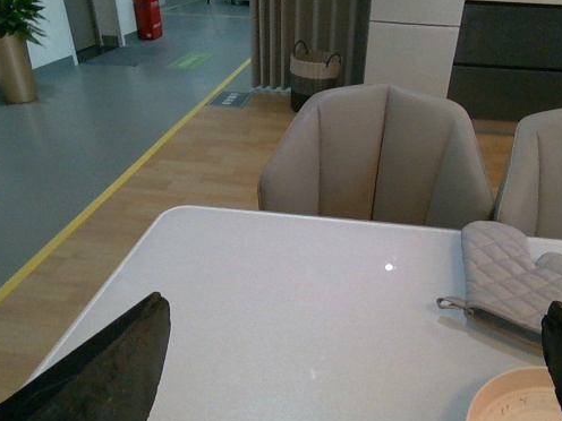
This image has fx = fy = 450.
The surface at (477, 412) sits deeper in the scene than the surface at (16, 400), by 372 millimeters.
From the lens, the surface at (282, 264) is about 702 millimeters away.
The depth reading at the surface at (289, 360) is 535 millimeters.
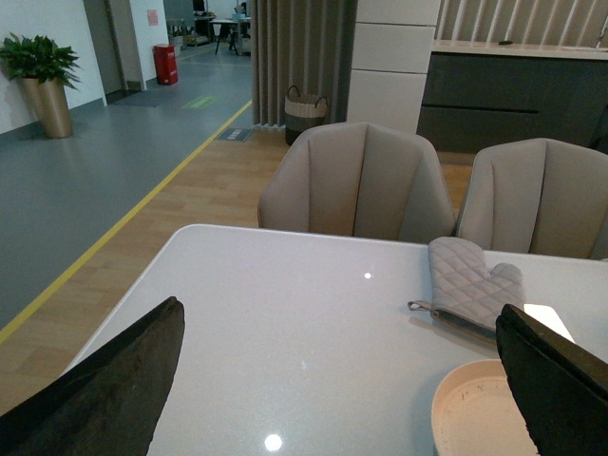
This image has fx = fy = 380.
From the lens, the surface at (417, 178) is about 911 millimeters away.
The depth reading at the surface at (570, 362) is 76 millimeters.
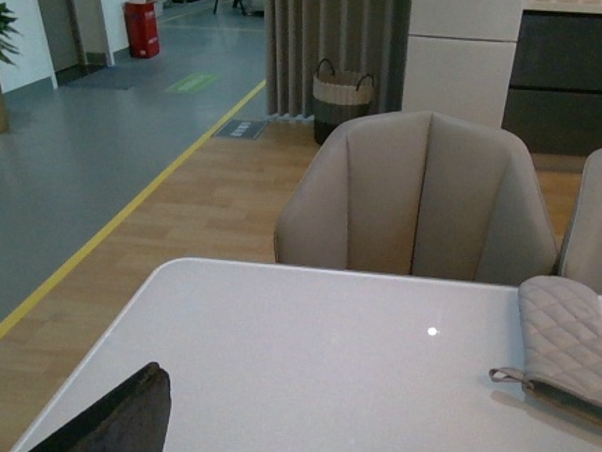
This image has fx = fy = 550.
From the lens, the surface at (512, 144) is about 894 millimeters away.
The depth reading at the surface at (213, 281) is 802 millimeters.
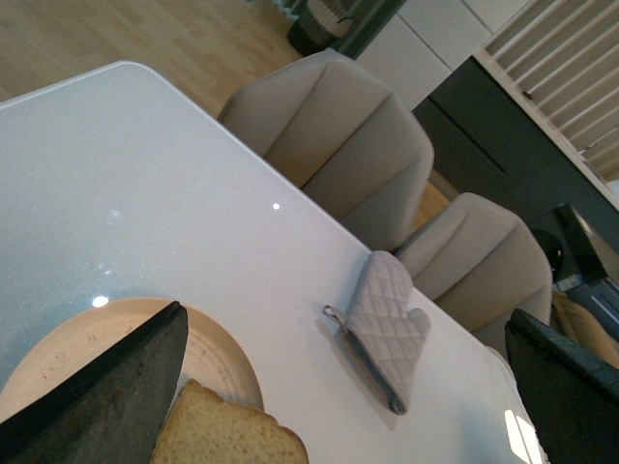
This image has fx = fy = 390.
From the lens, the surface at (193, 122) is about 641 millimeters away.
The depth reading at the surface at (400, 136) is 840 millimeters.
